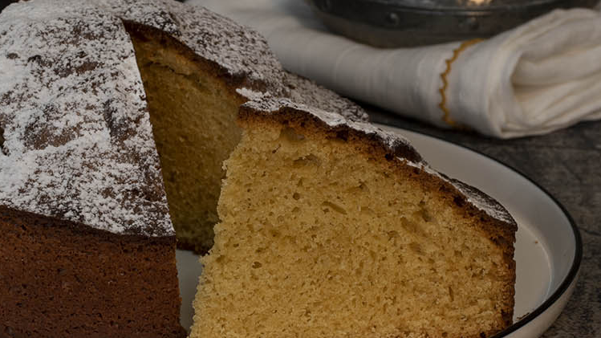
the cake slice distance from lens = 692 mm.
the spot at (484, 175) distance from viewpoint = 788 mm.
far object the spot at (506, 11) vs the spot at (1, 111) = The spot at (506, 11).
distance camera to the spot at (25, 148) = 696 mm.
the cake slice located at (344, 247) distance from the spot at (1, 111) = 134 mm.
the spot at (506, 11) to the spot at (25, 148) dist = 270 mm.
